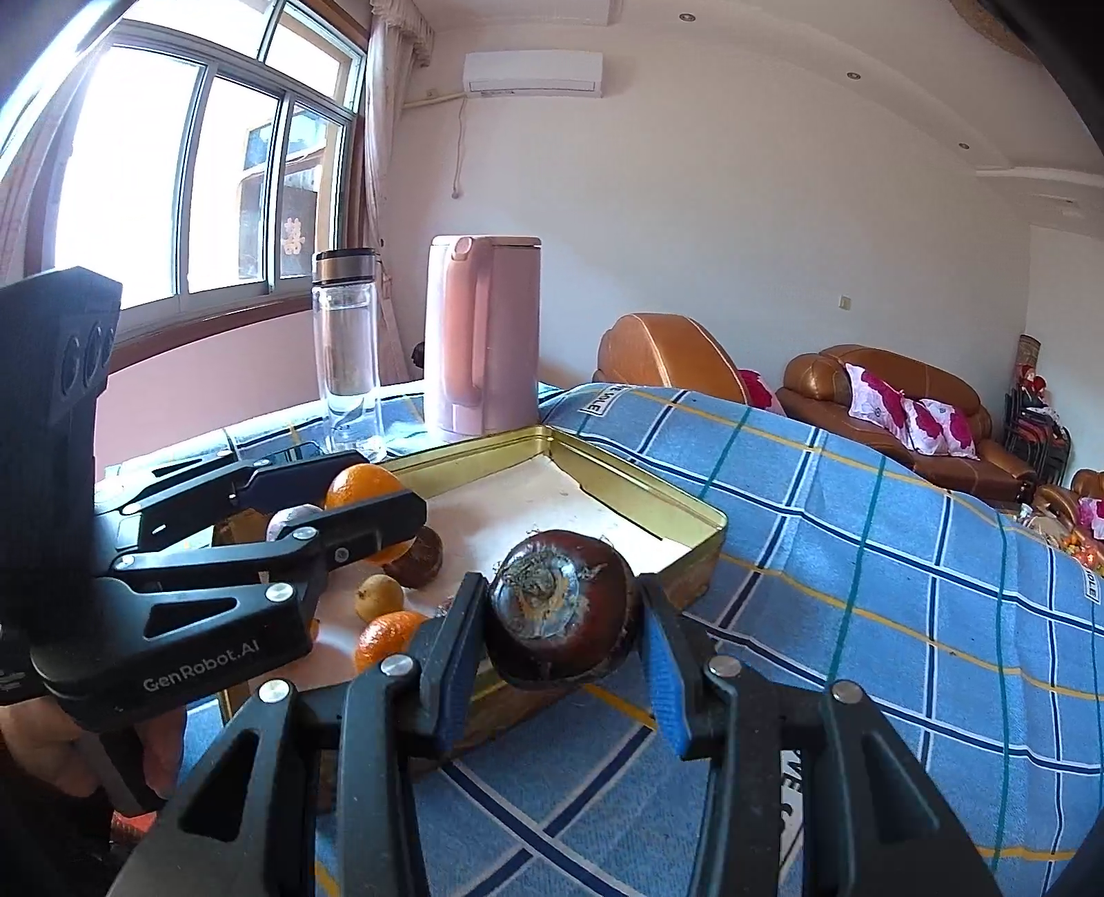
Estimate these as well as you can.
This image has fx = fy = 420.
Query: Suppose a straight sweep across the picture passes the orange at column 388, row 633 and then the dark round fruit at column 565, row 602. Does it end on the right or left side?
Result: right
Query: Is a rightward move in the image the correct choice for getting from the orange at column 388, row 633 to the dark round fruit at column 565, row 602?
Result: yes
